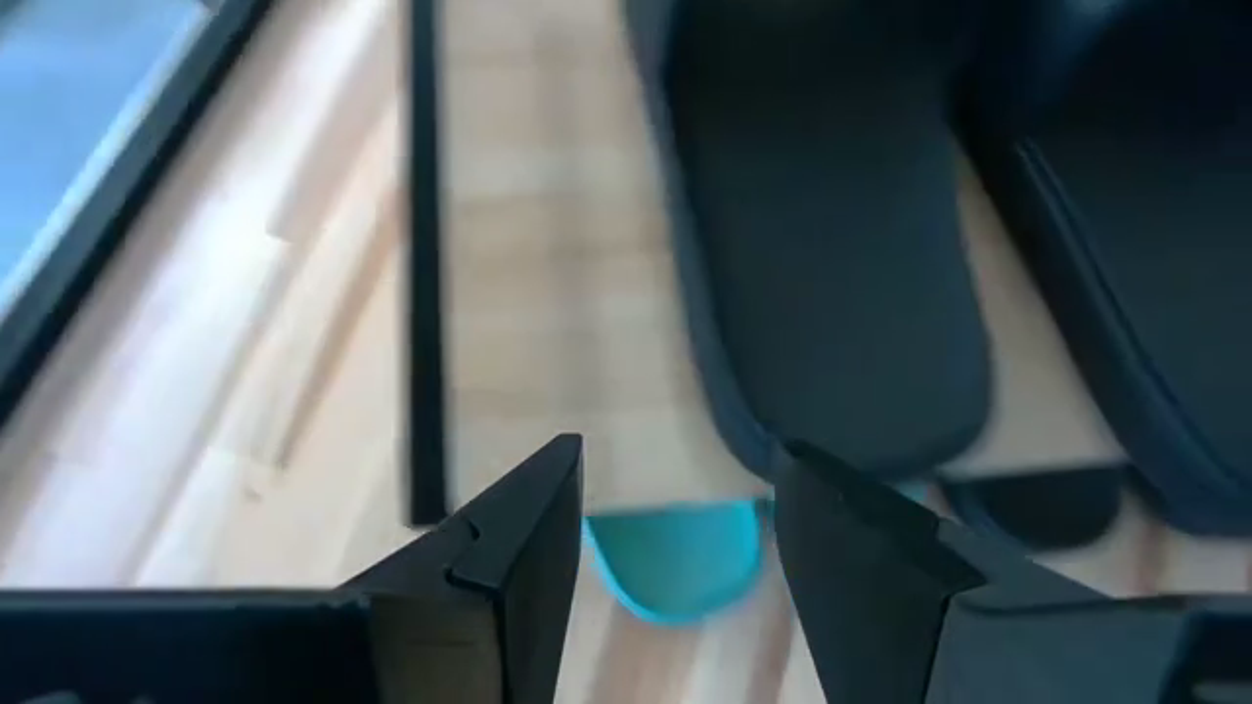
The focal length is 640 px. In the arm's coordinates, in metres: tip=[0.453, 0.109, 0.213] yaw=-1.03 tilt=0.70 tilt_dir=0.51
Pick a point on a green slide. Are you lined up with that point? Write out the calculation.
Green slide: pixel (673, 558)
Spot straight below the gripper: (660, 517)
Gap right in the picture ≈ 0.016 m
Gap up in the picture ≈ -0.005 m
Picture right, in the arm's axes = (cos(yaw), sin(yaw)) = (cos(-1.03), sin(-1.03)) = (0.515, -0.857)
Picture up, in the arm's axes = (-sin(yaw), cos(yaw)) = (0.857, 0.515)
Move = gap right × picture right + gap up × picture up = 0.016 × (0.515, -0.857) + (-0.005) × (0.857, 0.515) = (0.004, -0.016) m
Target = tip + move = (0.453, 0.109) + (0.004, -0.016) = (0.457, 0.093) m
Distance to move = √(0.004² + (-0.016)²) = 0.016 m
Lined up (within 0.02 m)? 0.016 < 0.02, so yes
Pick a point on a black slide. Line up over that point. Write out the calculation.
Black slide: pixel (822, 255)
Spot straight below the gripper: (660, 517)
Gap right in the picture ≈ 0.055 m
Gap up in the picture ≈ 0.084 m
Picture right, in the arm's axes = (cos(yaw), sin(yaw)) = (cos(-1.03), sin(-1.03)) = (0.515, -0.857)
Picture up, in the arm's axes = (-sin(yaw), cos(yaw)) = (0.857, 0.515)
Move = gap right × picture right + gap up × picture up = 0.055 × (0.515, -0.857) + 0.084 × (0.857, 0.515) = (0.100, -0.004) m
Target = tip + move = (0.453, 0.109) + (0.100, -0.004) = (0.553, 0.105) m
Distance to move = √(0.100² + (-0.004)²) = 0.100 m
Already lined up (within 0.02 m)? 0.100 ≥ 0.02, so no
